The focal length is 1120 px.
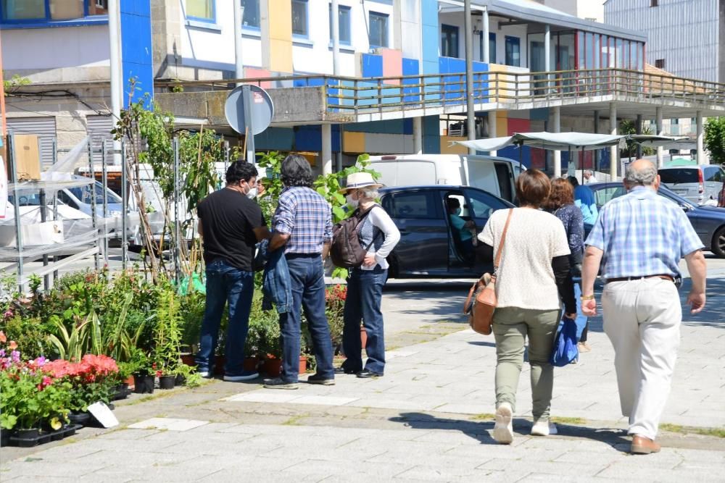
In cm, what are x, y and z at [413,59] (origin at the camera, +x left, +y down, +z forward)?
(-191, -682, 4181)

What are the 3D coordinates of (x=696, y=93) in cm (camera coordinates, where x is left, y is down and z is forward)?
(-1429, -633, 4794)

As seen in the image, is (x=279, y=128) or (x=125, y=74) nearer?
(x=125, y=74)

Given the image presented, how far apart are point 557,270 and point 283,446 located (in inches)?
74.8

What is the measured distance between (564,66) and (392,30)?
466 inches

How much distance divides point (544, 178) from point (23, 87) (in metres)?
25.1

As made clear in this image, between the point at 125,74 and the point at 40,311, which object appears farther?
the point at 125,74

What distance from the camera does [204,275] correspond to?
1098 cm

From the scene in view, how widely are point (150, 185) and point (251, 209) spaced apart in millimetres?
3725

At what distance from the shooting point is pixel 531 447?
6.32m

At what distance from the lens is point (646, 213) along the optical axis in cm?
620

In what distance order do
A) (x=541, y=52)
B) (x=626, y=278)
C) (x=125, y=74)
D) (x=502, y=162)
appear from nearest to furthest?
(x=626, y=278) → (x=502, y=162) → (x=125, y=74) → (x=541, y=52)

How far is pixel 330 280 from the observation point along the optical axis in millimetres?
17969

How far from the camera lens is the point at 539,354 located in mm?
6609

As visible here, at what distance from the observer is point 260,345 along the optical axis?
9.07m

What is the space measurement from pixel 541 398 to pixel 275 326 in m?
3.04

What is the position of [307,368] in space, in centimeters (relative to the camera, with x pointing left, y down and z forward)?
(45, 104, 920)

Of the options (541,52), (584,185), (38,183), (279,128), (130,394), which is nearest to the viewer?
(130,394)

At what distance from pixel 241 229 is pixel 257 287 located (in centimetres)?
164

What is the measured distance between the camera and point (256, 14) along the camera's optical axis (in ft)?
114

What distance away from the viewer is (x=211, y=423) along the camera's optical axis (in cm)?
718

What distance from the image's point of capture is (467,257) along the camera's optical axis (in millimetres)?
15742

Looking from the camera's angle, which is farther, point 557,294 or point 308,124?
point 308,124
